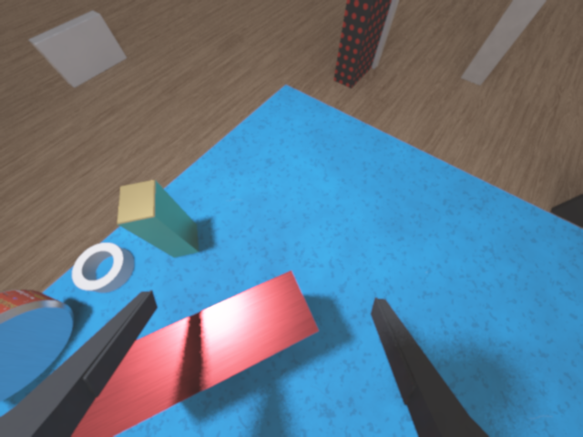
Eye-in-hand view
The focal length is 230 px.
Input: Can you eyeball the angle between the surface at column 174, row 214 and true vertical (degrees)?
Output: 0
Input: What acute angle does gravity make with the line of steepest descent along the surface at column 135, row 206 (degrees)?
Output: 90
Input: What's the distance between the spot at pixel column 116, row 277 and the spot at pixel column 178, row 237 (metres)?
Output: 0.085
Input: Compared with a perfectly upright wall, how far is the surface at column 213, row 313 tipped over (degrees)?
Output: 90
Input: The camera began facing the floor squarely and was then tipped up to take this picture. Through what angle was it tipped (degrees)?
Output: 26
